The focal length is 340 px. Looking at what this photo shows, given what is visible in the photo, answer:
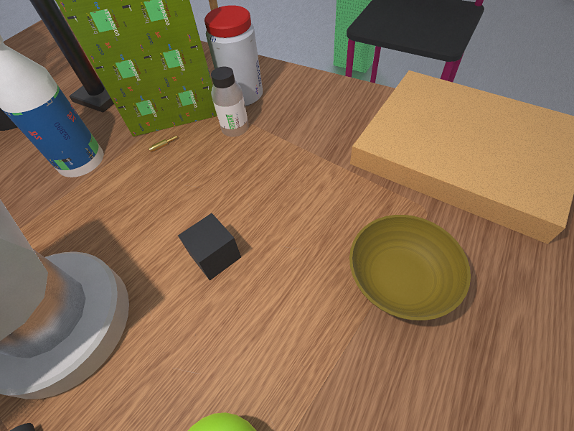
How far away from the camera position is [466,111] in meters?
0.468

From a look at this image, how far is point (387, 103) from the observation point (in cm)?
48.9

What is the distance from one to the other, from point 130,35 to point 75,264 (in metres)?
0.282

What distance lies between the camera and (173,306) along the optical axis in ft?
1.216

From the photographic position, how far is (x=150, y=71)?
0.462m

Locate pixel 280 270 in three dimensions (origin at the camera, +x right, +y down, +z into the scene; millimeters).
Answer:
(-8, 62, 387)

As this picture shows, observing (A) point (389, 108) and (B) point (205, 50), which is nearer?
(A) point (389, 108)

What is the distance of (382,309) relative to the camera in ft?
1.048

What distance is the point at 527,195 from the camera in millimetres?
382

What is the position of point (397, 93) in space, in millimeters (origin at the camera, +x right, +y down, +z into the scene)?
(162, -179, 500)

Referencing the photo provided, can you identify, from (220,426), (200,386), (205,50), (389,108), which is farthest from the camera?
(205,50)

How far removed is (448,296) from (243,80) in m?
0.404

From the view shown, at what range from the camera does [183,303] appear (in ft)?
1.219

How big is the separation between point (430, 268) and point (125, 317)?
33.0 centimetres

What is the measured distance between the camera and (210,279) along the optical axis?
38.5 cm

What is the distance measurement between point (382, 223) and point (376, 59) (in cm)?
163.4

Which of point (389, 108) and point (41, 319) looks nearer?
point (41, 319)

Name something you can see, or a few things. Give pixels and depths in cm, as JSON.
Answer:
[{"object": "bowl", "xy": [410, 267], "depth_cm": 37.4}, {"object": "box", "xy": [475, 153], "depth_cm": 42.3}, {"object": "plug", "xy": [161, 144], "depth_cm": 50.9}, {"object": "jar", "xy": [235, 47], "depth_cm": 47.4}]
